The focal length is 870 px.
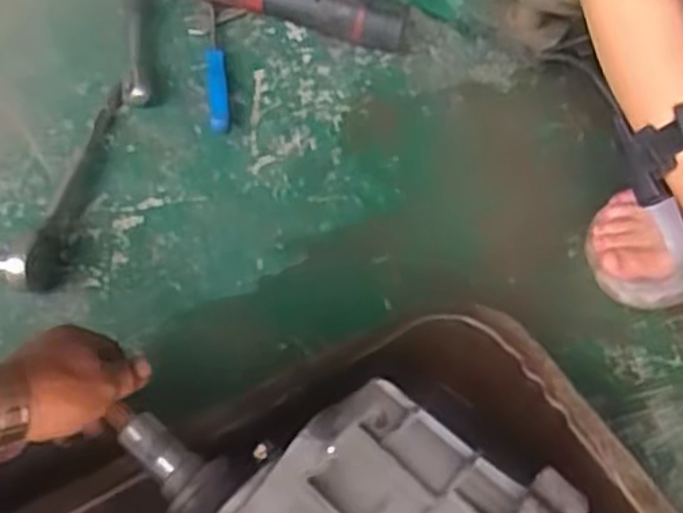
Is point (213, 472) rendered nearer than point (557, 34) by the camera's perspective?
Yes

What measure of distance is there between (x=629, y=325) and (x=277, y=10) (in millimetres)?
468

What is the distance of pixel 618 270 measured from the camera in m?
0.747

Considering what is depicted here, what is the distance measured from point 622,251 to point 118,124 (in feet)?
1.568

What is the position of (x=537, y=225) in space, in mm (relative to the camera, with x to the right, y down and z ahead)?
(181, -28, 804)

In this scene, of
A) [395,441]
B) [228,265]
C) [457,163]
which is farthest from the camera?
[457,163]

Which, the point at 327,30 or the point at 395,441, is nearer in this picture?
the point at 395,441

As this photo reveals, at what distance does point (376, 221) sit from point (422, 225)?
0.042 metres

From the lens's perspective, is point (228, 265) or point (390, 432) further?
point (228, 265)

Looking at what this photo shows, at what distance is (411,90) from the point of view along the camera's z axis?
2.919ft

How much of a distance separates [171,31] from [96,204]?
21.1 cm

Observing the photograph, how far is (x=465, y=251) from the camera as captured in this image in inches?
31.12

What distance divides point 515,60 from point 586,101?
88 mm

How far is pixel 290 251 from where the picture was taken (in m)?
0.765

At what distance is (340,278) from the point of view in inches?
29.87

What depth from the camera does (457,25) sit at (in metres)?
0.905

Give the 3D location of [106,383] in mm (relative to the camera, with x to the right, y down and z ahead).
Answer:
(-133, 71, 499)

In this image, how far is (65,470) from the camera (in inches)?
22.97

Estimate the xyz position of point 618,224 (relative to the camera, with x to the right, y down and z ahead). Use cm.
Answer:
(24.6, -2.8, 77.0)

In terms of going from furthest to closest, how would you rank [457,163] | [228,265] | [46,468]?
[457,163] > [228,265] > [46,468]

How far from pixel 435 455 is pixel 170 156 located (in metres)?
0.420

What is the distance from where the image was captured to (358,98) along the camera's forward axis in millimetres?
878

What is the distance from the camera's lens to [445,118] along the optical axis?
867 mm
